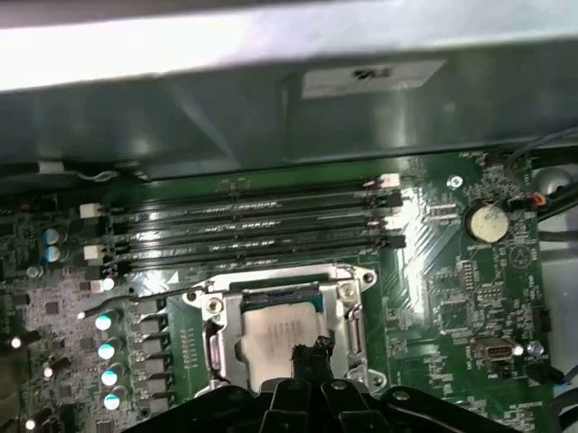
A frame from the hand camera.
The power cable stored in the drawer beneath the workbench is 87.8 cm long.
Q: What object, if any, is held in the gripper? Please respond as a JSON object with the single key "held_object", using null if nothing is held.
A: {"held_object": null}
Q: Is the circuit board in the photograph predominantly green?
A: Yes, it is green.
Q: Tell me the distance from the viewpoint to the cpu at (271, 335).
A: 18.3cm
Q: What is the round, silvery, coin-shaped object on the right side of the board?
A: A coin cell battery
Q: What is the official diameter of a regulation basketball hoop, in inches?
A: A regulation basketball hoop has an inside diameter of 18 inches.
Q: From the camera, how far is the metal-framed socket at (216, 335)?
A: 18.2cm
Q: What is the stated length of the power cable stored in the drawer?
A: The power cable is stated to be 87.8 cm long.
